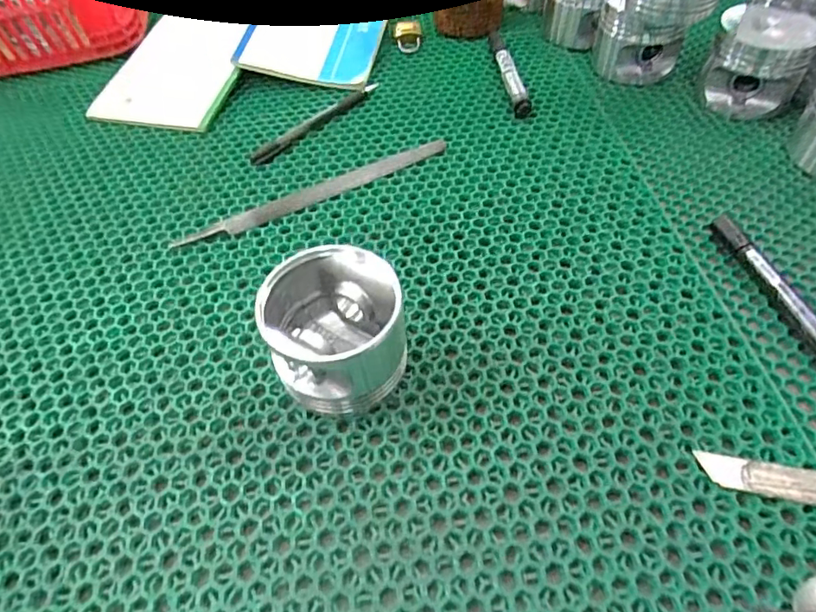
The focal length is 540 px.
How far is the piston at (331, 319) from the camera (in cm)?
32.1
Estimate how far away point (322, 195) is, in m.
0.452
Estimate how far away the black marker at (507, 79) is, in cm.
53.6
